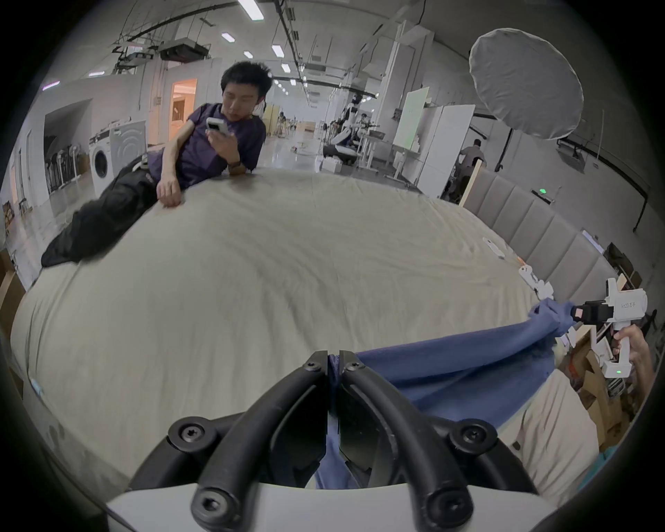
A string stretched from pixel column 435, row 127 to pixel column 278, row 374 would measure 418.4 cm.
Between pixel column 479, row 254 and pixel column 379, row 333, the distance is 49.9 cm.
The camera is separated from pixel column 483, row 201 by 101.5 cm.
